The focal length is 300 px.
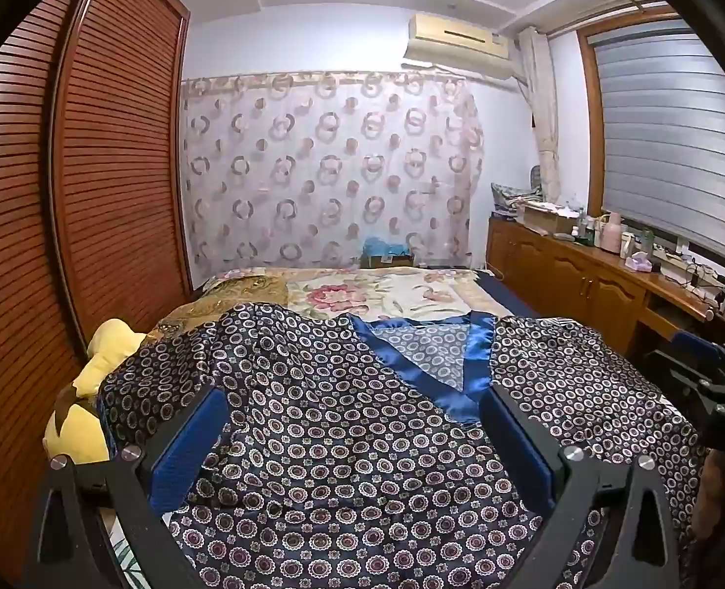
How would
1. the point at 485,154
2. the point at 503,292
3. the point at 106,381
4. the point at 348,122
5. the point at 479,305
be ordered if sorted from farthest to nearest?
1. the point at 485,154
2. the point at 348,122
3. the point at 503,292
4. the point at 479,305
5. the point at 106,381

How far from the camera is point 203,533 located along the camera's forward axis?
14.4cm

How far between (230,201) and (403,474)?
7.126ft

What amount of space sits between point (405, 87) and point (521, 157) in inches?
44.97

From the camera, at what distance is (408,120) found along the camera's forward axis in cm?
195.7

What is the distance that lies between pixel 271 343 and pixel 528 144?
273.6 centimetres

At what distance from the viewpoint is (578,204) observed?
172.0 cm

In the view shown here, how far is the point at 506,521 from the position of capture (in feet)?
0.550

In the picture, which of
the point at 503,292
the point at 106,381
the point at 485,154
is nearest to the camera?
the point at 106,381

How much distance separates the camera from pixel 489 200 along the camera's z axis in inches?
89.39

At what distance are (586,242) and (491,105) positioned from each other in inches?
52.32

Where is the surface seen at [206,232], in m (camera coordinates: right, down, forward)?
(-1.157, -0.471, 2.023)

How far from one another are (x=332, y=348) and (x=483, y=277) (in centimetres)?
143.0

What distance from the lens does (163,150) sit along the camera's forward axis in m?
0.924

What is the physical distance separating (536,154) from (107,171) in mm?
2899

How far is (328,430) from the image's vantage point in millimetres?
267

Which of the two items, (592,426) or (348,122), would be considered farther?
(348,122)

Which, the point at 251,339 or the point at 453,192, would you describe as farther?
the point at 453,192

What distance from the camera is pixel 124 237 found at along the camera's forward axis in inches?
28.60

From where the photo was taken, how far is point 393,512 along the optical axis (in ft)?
0.608

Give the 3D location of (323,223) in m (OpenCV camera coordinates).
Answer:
(-0.281, -0.516, 2.149)

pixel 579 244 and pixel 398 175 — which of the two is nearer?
pixel 579 244

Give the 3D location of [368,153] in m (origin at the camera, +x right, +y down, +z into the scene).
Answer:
(0.048, -1.011, 2.019)
